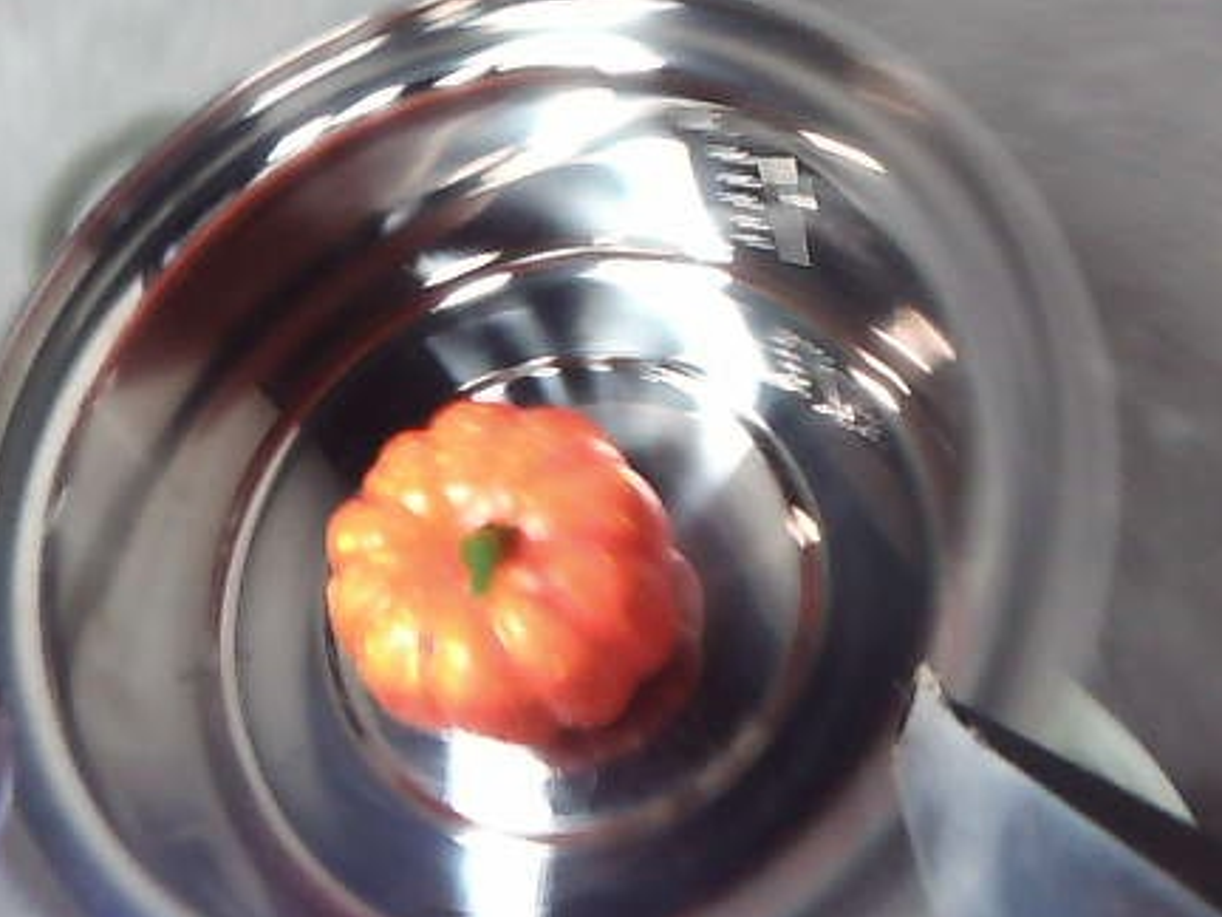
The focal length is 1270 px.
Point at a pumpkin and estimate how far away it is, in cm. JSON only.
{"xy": [513, 573], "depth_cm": 26.8}
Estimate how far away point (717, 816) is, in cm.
29.3
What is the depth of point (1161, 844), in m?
0.096
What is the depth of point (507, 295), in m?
0.353
